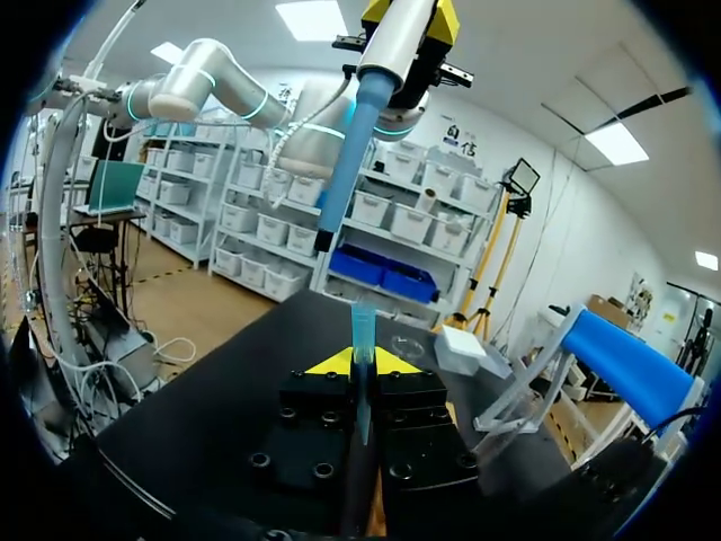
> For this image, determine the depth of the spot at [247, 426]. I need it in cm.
approx. 21.8 centimeters
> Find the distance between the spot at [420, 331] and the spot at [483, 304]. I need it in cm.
approx. 192.6 centimeters
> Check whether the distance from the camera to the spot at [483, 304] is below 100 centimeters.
no
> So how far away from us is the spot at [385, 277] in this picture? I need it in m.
approx. 1.792 meters
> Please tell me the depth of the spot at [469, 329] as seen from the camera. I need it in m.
approx. 2.261 meters
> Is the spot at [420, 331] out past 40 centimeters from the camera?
yes
